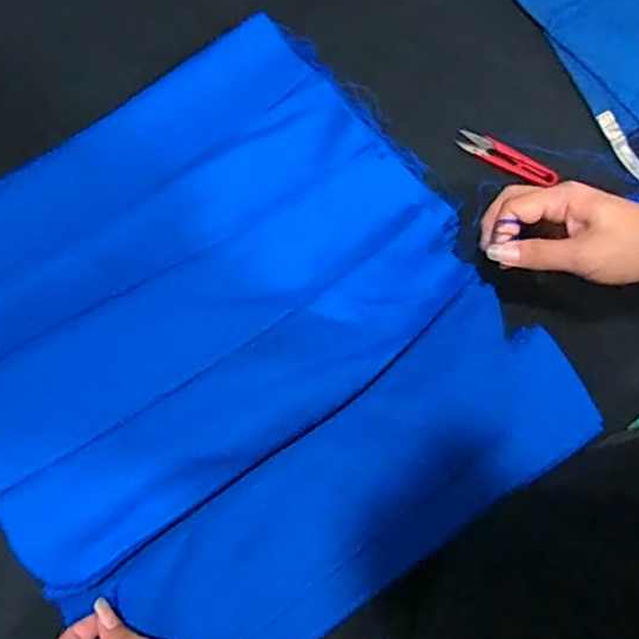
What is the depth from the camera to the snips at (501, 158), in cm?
65.6
